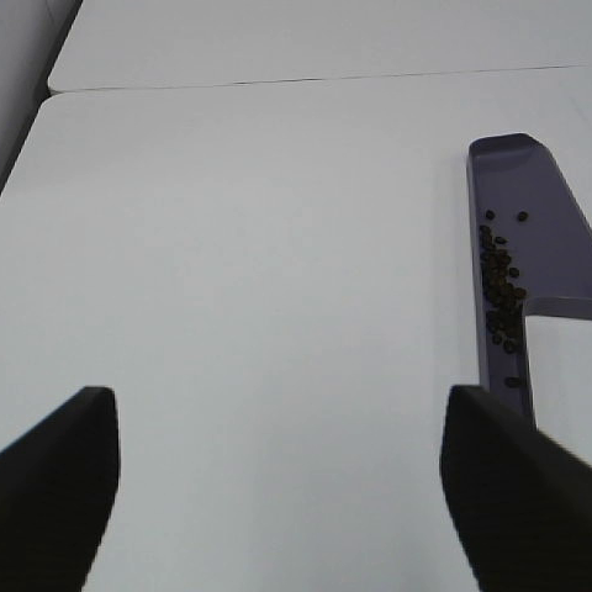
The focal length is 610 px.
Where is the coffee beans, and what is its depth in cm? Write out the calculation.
Position in the image: (498, 289)
Edge pixels: (482, 290), (521, 287)
Apparent size = sqrt((521 - 482)^2 + (290 - 287)^2) = 39 px
Physical size: about 2.9 cm
Depth = focal length * physical size / apparent size = 610 * 2.9 / 39 = 45.4 cm
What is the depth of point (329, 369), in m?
0.430
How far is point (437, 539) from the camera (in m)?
0.351
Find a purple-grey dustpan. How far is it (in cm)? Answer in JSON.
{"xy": [546, 248], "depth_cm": 50.0}
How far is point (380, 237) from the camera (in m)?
0.513
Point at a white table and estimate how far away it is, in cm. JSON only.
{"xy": [233, 248], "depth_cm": 51.0}
